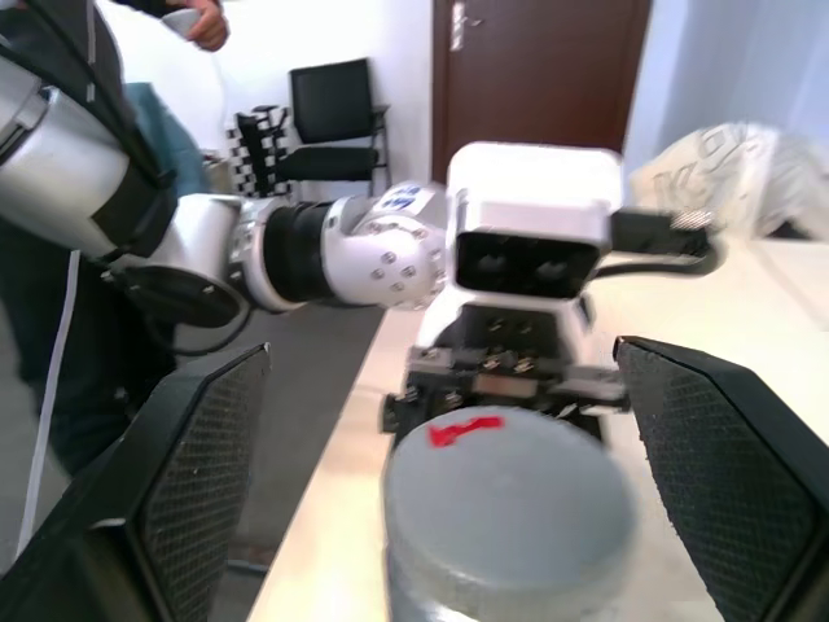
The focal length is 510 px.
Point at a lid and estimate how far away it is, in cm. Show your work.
Position in the image: (505, 507)
Edge pixels: (384, 514), (635, 514)
Size in pixels = 635 - 384 = 251 px
Real size: about 5.0 cm
Depth = focal length * real size / size in pixels = 510 * 5.0 / 251 = 10.2 cm
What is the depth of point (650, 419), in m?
0.09
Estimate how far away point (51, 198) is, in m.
0.23
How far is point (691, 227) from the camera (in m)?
0.15
